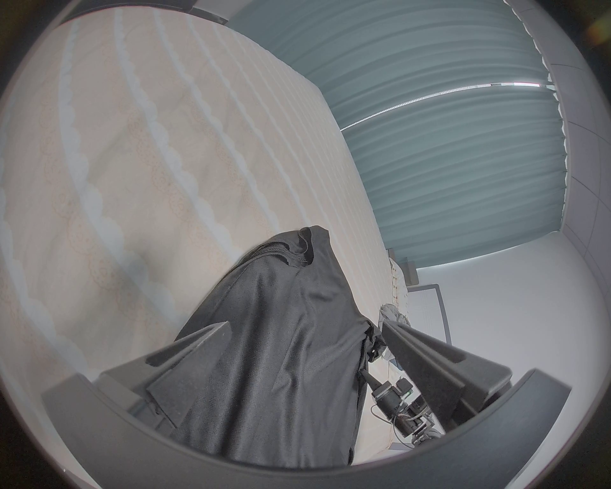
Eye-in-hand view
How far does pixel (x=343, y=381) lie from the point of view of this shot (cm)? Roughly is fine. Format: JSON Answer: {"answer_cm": 27}
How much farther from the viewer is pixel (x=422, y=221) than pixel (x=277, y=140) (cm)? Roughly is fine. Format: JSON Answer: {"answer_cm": 113}
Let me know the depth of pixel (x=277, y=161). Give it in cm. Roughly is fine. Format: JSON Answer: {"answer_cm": 25}
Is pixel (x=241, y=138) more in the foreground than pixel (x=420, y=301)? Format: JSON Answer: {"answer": true}
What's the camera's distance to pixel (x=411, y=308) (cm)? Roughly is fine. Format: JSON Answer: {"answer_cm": 136}
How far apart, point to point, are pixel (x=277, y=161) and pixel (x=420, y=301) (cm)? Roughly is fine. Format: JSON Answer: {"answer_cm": 178}
